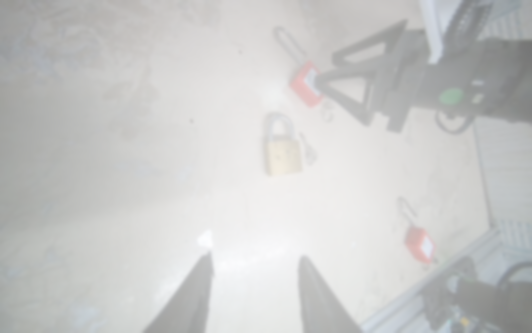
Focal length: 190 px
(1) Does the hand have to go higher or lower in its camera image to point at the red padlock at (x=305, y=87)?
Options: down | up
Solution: up
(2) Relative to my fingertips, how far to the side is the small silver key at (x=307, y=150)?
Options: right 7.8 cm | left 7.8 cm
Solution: right 7.8 cm
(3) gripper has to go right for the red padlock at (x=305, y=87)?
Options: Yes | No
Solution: Yes
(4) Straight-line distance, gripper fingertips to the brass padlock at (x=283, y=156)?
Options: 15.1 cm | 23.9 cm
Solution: 15.1 cm
